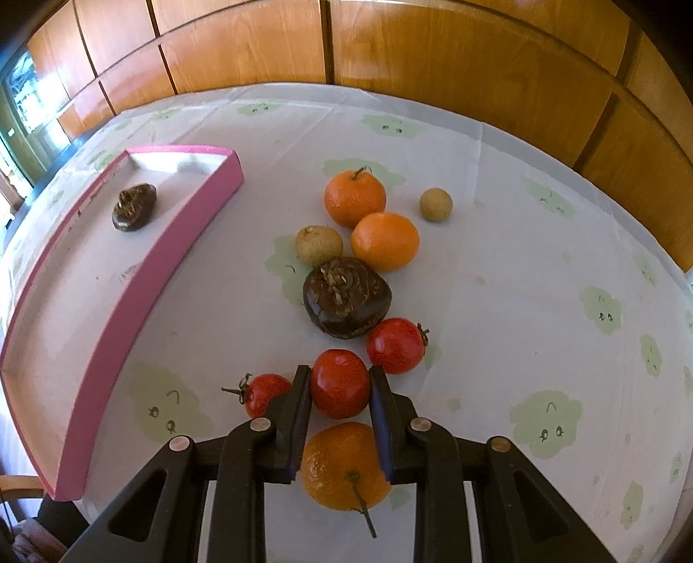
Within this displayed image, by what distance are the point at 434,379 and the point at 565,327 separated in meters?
0.113

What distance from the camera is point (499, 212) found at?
0.626ft

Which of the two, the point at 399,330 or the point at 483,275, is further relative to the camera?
the point at 483,275

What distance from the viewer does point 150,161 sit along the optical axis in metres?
0.212

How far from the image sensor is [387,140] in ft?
0.764

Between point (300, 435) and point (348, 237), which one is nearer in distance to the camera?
point (300, 435)

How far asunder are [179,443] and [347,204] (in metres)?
0.145

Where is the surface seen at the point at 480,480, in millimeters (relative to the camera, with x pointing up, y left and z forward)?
(-59, -41, 57)

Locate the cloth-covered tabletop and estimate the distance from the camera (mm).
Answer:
(498, 241), 176 mm

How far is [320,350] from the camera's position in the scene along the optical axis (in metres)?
0.138

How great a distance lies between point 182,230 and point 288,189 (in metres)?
0.086

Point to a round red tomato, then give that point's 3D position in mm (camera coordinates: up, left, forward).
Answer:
(341, 383), at (-39, 2, 96)

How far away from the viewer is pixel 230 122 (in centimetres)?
26.4

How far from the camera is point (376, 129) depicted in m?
0.243

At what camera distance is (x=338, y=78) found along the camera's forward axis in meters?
0.318

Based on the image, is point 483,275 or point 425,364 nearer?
point 425,364

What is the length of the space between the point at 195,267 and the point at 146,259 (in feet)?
0.127

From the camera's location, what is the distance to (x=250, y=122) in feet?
0.848

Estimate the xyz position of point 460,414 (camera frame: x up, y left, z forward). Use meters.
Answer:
(-0.069, -0.061, 0.120)
